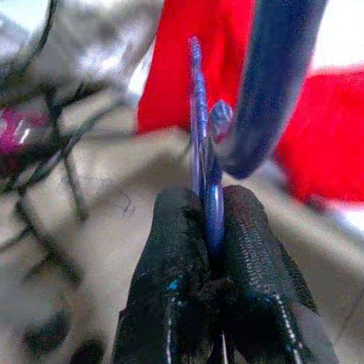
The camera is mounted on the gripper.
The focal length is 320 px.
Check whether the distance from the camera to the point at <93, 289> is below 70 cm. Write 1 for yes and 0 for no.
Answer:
0
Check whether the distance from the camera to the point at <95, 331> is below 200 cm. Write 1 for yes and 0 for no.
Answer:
1
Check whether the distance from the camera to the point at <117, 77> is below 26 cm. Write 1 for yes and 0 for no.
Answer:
0
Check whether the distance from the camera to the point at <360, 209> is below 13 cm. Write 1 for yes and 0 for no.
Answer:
0
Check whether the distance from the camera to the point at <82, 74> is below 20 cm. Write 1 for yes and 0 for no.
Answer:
0
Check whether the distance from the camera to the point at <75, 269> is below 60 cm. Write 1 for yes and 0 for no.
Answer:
0
